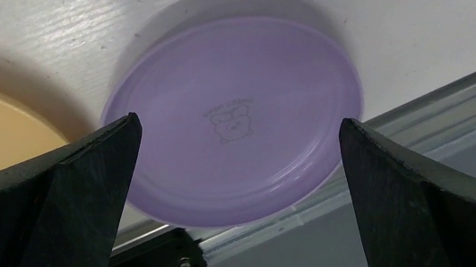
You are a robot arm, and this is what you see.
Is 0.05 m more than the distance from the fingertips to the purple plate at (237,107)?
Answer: no
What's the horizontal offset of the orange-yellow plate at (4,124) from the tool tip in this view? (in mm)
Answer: I'd say 158 mm left.
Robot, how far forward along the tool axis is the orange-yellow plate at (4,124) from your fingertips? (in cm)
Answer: 3.9 cm in the pointing direction.
